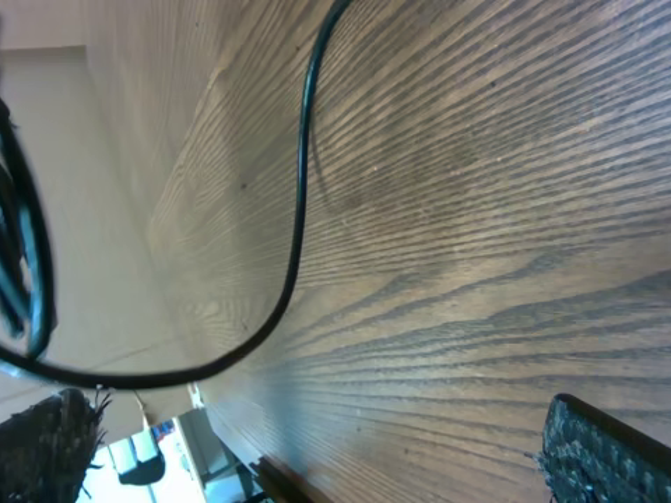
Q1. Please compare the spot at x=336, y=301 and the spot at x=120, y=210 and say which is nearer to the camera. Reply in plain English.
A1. Depth-wise, of the spot at x=336, y=301 and the spot at x=120, y=210, the nearer is the spot at x=336, y=301.

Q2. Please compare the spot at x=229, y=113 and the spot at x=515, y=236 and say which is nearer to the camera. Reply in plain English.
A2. Depth-wise, of the spot at x=229, y=113 and the spot at x=515, y=236, the nearer is the spot at x=515, y=236.

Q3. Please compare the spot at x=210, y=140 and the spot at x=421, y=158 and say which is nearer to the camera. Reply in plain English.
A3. Depth-wise, of the spot at x=210, y=140 and the spot at x=421, y=158, the nearer is the spot at x=421, y=158.

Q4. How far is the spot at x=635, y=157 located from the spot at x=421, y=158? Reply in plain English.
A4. The distance separating the spot at x=635, y=157 and the spot at x=421, y=158 is roughly 7.3 centimetres.

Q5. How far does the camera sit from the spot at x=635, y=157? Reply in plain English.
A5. The spot at x=635, y=157 lies at roughly 10.7 centimetres from the camera.

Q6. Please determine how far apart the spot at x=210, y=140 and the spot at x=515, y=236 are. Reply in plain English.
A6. Measured in 3D, the distance from the spot at x=210, y=140 to the spot at x=515, y=236 is 29.1 centimetres.

